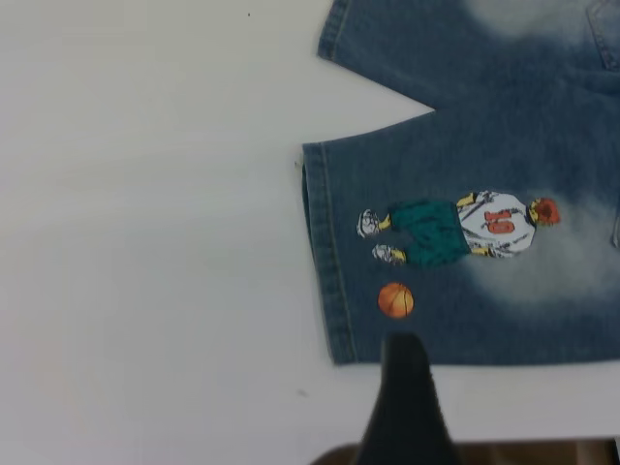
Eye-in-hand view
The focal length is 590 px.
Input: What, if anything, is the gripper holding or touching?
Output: Nothing that can be clearly seen.
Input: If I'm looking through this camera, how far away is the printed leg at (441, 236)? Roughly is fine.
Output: The depth is 454 mm.
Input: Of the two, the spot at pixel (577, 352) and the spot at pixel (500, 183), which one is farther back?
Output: The spot at pixel (500, 183) is further away.
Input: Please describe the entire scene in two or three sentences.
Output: A pair of blue denim shorts with faded patches lies on a plain white surface, extending beyond the right side of the view. One leg is decorated with a basketball player in a white top and green bottoms, together with an orange basketball. A dark, blurred object, apparently part of the gripper, enters from the bottom edge.
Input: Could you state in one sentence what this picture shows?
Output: The picture shows blue denim shorts with a basketball-themed design laid on a white surface, with a dark, blurred object in the foreground.
